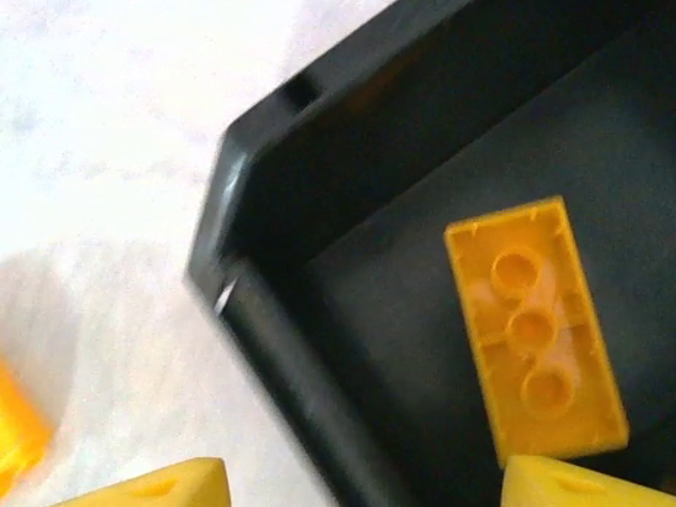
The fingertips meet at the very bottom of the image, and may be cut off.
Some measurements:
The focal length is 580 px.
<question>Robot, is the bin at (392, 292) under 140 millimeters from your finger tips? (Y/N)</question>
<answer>Y</answer>
